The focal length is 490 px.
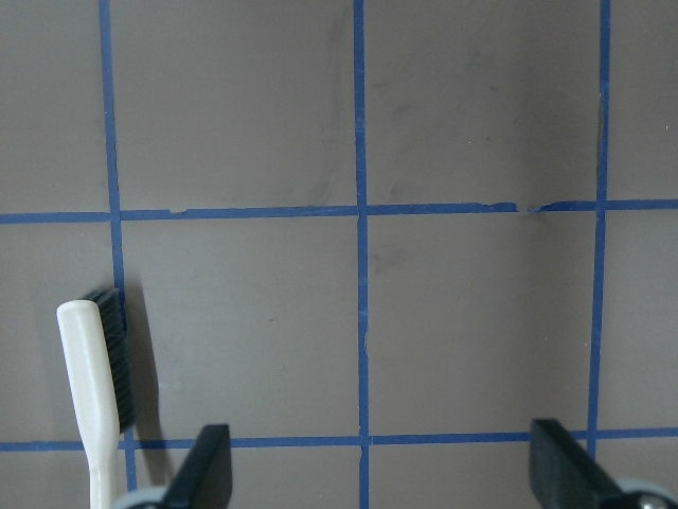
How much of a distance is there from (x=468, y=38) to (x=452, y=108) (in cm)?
6.7

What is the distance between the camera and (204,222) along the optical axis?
484 millimetres

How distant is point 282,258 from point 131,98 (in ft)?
0.692

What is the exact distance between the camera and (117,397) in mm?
472

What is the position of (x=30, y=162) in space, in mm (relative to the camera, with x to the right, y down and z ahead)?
(-308, -86, 476)

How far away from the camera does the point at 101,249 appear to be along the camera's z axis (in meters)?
0.486

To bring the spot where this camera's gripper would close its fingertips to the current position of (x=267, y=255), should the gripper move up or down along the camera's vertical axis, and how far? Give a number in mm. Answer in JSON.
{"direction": "up", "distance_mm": 56}

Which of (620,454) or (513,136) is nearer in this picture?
(513,136)

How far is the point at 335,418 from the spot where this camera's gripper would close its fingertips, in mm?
364

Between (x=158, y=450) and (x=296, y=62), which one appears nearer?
(x=296, y=62)

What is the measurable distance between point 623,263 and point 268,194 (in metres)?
0.361

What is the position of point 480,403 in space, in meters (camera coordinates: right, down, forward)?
(0.139, 0.157, 0.505)

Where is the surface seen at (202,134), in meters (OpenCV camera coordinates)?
(-0.138, -0.113, 0.475)

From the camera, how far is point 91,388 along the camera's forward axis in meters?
0.443

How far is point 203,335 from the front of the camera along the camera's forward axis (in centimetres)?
49.6

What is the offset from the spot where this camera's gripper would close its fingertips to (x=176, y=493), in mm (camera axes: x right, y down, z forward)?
(-49, -6, -51)

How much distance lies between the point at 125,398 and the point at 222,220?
20.3cm

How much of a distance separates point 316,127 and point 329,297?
0.550 ft

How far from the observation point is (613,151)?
0.479 meters

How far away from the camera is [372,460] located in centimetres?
51.0

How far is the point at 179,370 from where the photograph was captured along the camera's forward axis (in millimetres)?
500

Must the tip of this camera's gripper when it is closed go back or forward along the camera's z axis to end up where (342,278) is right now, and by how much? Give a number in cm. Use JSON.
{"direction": "forward", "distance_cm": 33.1}

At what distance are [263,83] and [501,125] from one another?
0.234 metres

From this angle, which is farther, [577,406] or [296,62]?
[577,406]

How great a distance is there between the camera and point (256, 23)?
0.464 meters
